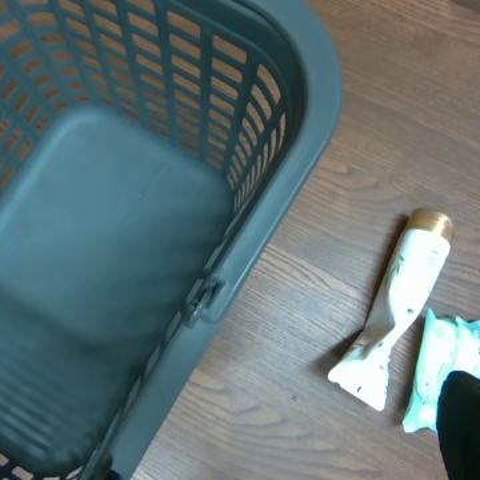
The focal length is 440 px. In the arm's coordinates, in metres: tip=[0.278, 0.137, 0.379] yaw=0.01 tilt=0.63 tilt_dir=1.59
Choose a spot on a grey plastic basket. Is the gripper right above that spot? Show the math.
Grey plastic basket: at (139, 108)
Spot straight below the gripper: (204, 353)
Offset right in the picture ≈ -0.073 m
Offset up in the picture ≈ 0.233 m
Picture right, in the arm's axes = (cos(yaw), sin(yaw)) = (cos(0.01), sin(0.01)) = (1.000, 0.010)
Picture up, in the arm's axes = (-sin(yaw), cos(yaw)) = (-0.010, 1.000)
Move = offset right · picture right + offset up · picture up = -0.073 · (1.000, 0.010) + 0.233 · (-0.010, 1.000) = (-0.075, 0.232) m
Target = tip + move = (0.278, 0.137) + (-0.075, 0.232) = (0.203, 0.369) m
Distance to move = √((-0.075)² + 0.232²) = 0.244 m
Lined up (within 0.02 m)? 0.244 ≥ 0.02, so no
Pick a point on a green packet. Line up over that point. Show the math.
Green packet: at (459, 340)
Spot straight below the gripper: (204, 353)
Offset right in the picture ≈ 0.256 m
Offset up in the picture ≈ -0.003 m
Picture right, in the arm's axes = (cos(yaw), sin(yaw)) = (cos(0.01), sin(0.01)) = (1.000, 0.010)
Picture up, in the arm's axes = (-sin(yaw), cos(yaw)) = (-0.010, 1.000)
Move = offset right · picture right + offset up · picture up = 0.256 · (1.000, 0.010) + (-0.003) · (-0.010, 1.000) = (0.256, 0.000) m
Target = tip + move = (0.278, 0.137) + (0.256, 0.000) = (0.534, 0.137) m
Distance to move = √(0.256² + 0.000²) = 0.256 m
Lined up to begin with (within 0.02 m)? 0.256 ≥ 0.02, so no
